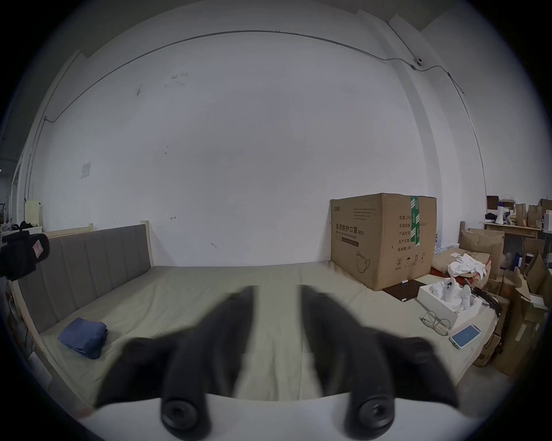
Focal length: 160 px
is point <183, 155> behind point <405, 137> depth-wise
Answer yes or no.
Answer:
no
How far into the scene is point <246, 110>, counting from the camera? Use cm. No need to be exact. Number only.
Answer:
114
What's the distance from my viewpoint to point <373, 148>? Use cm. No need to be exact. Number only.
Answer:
127
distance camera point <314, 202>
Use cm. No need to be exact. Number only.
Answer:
125
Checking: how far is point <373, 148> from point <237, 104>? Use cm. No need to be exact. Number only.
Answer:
129
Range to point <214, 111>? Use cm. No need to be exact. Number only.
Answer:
111
